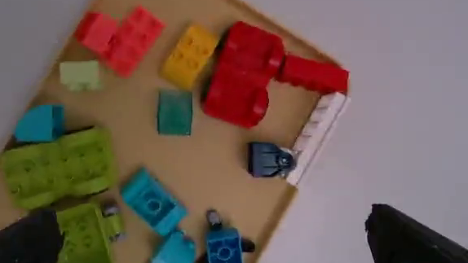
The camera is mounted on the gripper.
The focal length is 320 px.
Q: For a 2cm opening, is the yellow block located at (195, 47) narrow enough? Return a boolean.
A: False
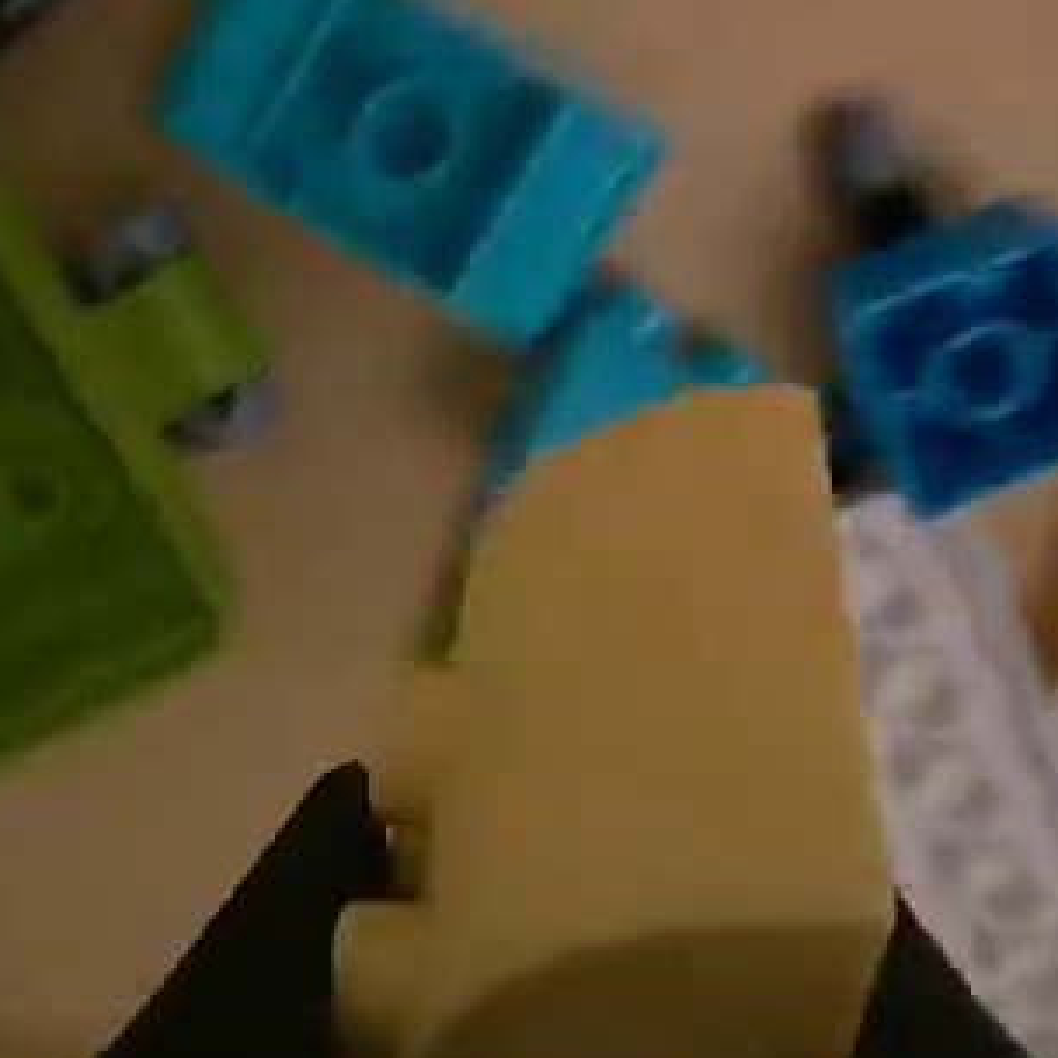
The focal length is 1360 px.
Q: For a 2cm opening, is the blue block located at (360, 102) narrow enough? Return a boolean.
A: False
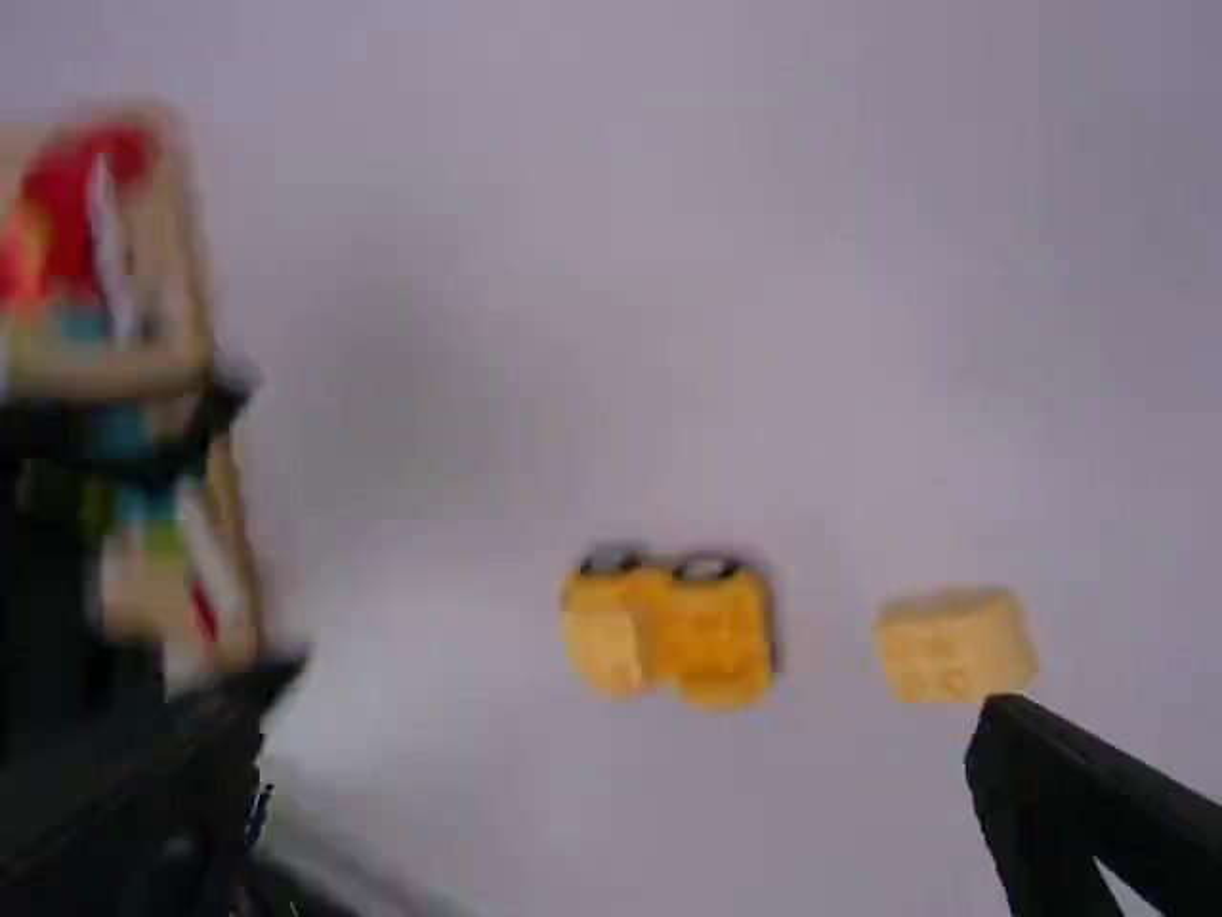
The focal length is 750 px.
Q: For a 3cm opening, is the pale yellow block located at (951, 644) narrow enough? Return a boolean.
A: False
